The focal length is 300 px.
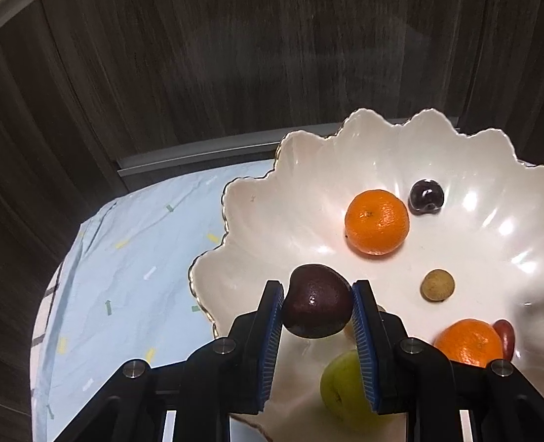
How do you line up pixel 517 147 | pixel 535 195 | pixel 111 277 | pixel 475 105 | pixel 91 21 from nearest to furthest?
pixel 535 195 < pixel 111 277 < pixel 91 21 < pixel 475 105 < pixel 517 147

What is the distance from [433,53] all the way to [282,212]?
314 millimetres

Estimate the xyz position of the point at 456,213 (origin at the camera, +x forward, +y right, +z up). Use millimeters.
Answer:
(222, 155, 6)

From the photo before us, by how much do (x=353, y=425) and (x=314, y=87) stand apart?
0.378m

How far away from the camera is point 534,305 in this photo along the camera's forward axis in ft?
0.513

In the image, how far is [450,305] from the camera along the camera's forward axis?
0.602 ft

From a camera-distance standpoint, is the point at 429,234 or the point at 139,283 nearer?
the point at 429,234

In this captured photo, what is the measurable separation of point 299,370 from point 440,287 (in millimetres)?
107

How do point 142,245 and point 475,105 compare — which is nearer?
point 142,245

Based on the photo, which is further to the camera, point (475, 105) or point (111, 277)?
point (475, 105)

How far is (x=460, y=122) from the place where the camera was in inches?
15.82

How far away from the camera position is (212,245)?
257mm

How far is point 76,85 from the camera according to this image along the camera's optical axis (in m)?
0.346

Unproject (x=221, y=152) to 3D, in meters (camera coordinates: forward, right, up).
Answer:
(0.438, -0.076, 0.100)

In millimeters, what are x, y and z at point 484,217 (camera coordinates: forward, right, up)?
(210, 177, 2)

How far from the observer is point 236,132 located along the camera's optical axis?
1.421 feet

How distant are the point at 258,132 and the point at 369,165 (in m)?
0.237

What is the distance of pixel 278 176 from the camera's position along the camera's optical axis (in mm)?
217

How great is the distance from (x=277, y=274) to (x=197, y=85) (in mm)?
290

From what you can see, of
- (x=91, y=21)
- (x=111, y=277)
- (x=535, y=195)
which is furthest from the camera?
(x=91, y=21)

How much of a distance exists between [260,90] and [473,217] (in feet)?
0.991

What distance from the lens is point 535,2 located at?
21.3 cm

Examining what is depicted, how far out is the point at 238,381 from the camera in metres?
0.072
